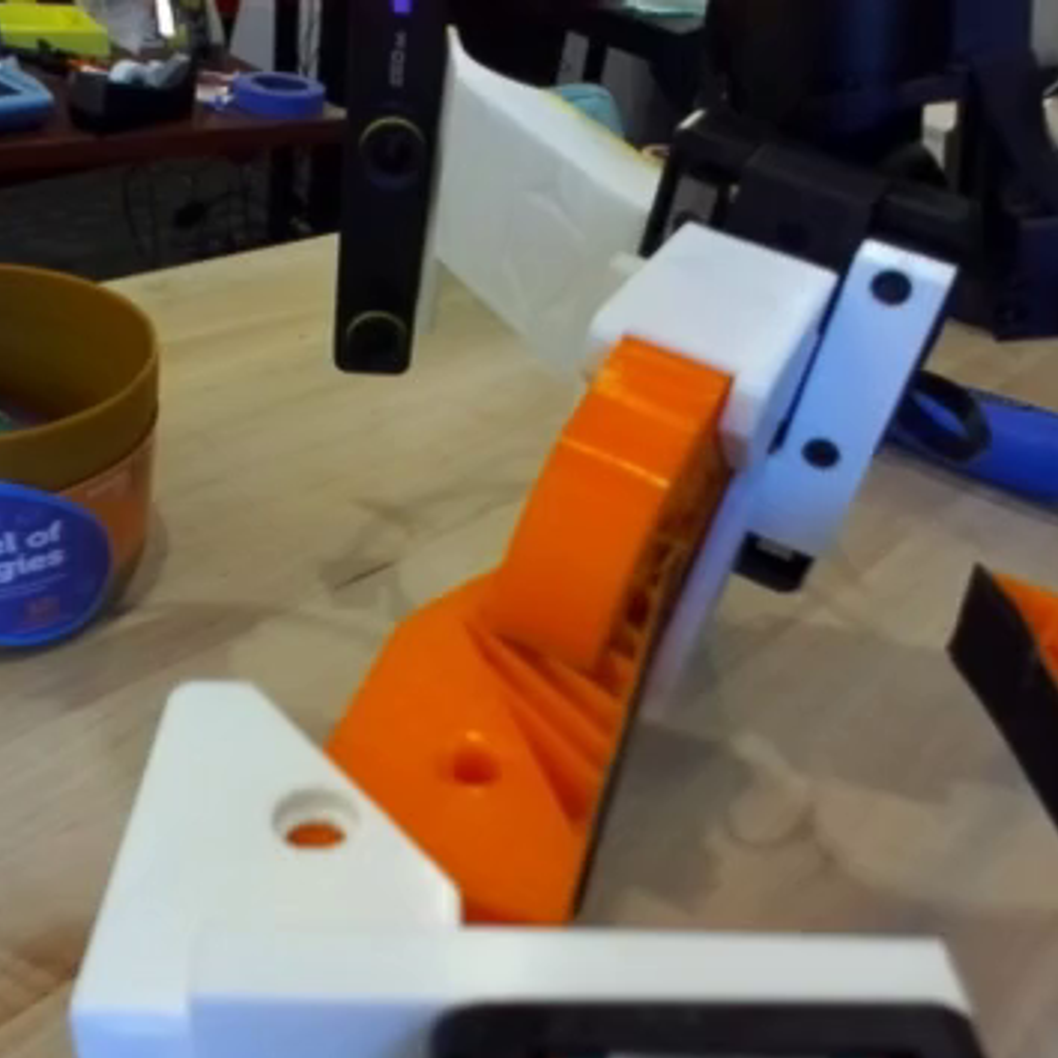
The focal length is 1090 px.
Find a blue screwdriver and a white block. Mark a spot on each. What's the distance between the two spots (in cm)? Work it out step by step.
Blue screwdriver: at (1020, 446), depth: about 56.0 cm
White block: at (240, 868), depth: about 11.0 cm
Offset across the image: about 32.3 cm
Depth offset = 56.0 - 11.0 = 45.0 cm
Straight-line distance = sqrt(offset across the image^2 + depth offset^2) = sqrt(32.3^2 + 45.0^2) = 55.4 cm
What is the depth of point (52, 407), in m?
0.436
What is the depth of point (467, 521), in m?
0.495
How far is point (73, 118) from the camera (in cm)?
117.2
